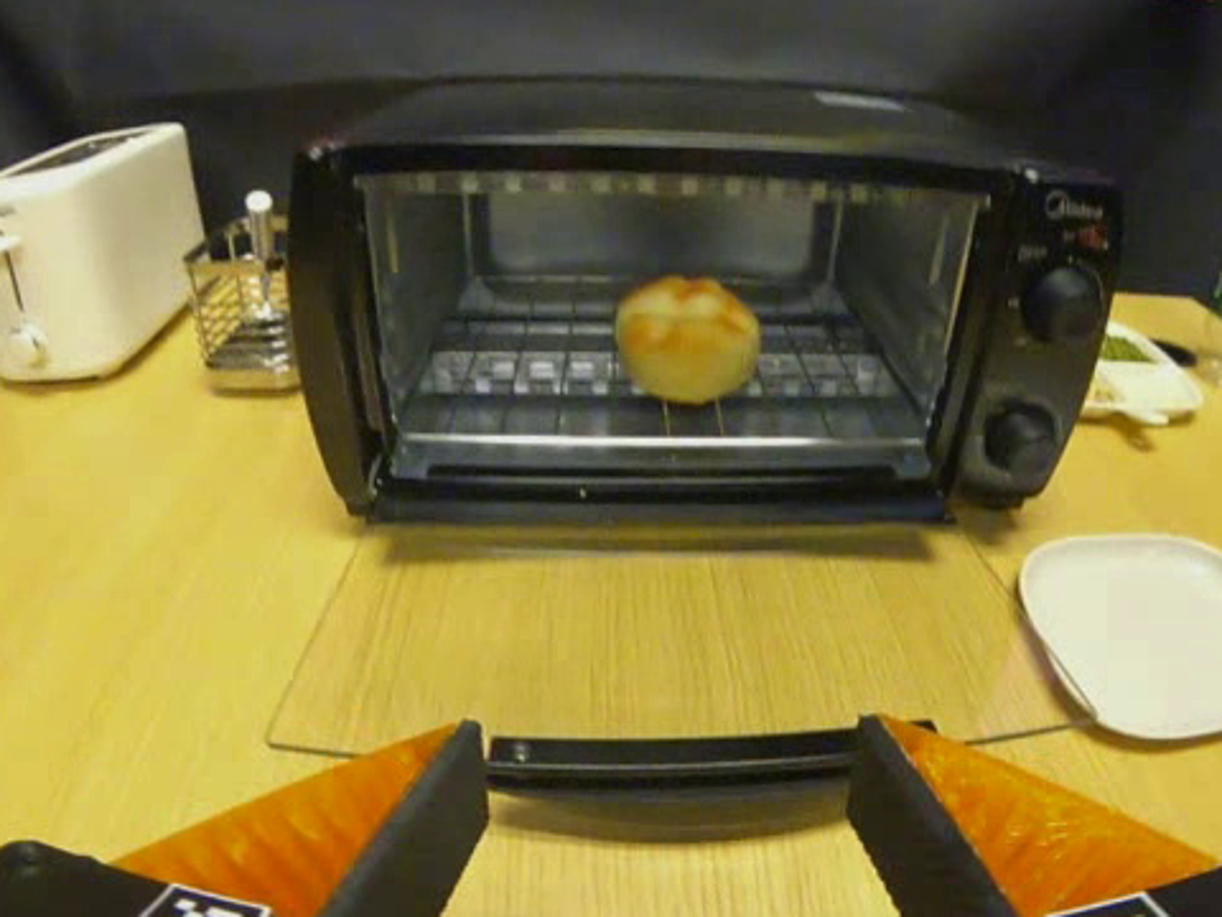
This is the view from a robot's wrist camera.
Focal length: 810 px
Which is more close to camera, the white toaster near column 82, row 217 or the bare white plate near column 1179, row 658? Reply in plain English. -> Of the two, the white toaster near column 82, row 217 and the bare white plate near column 1179, row 658, the one nearest the camera is the bare white plate.
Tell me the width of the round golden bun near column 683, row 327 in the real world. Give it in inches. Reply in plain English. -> A grasp on the round golden bun near column 683, row 327 requires a jaw opening of about 2.5 inches.
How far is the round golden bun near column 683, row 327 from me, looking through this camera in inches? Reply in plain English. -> The camera is separated from the round golden bun near column 683, row 327 by 14.0 inches.
